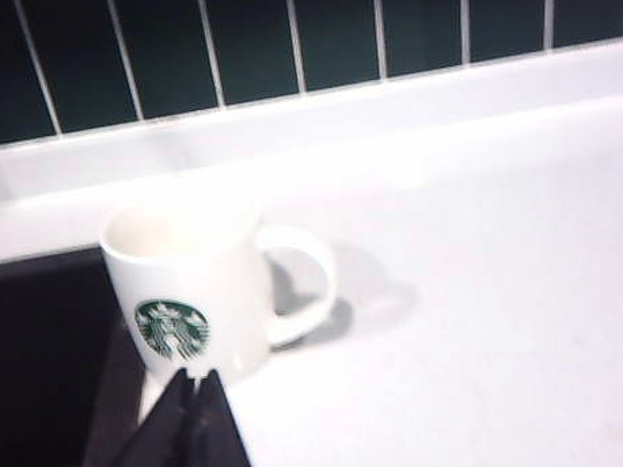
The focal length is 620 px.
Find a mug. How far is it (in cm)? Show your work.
Location: (194, 285)
Edges: (125, 319), (310, 234)
Apparent span = sqrt((310 - 125)**2 + (319 - 234)**2) = 204 px
Physical span ~ 10.8 cm
Depth = focal length * physical span / apparent span = 620 * 10.8 / 204 = 32.8 cm
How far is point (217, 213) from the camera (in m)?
0.348
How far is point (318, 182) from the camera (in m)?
0.534
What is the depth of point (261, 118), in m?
0.572
